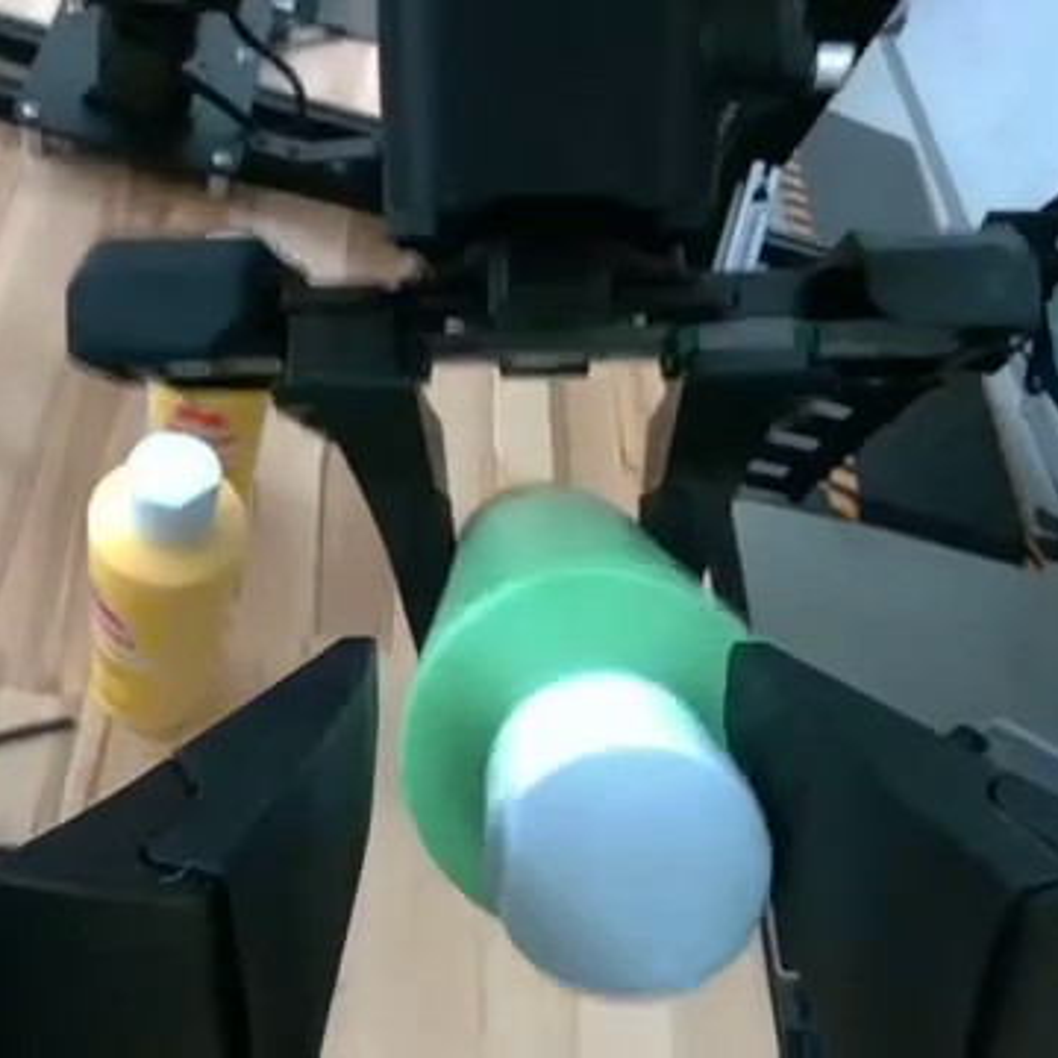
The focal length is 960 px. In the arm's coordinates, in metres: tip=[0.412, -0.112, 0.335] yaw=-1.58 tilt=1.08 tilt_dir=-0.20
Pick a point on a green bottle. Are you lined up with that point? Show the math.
Green bottle: at (577, 794)
Going straight down, the gripper lands at: (558, 703)
Gap right in the picture ≈ -0.006 m
Gap up in the picture ≈ -0.019 m
Picture right, in the arm's axes = (cos(yaw), sin(yaw)) = (cos(-1.58), sin(-1.58)) = (-0.009, -1.000)
Picture up, in the arm's axes = (-sin(yaw), cos(yaw)) = (1.000, -0.009)
Move = gap right · picture right + gap up · picture up = -0.006 · (-0.009, -1.000) + (-0.019) · (1.000, -0.009) = (-0.019, 0.006) m
New position = tip + move = (0.412, -0.112) + (-0.019, 0.006) = (0.393, -0.106) m
Distance to move = √((-0.019)² + 0.006²) = 0.01992 m
Lined up (within 0.02 m)? 0.01992 < 0.02, so yes
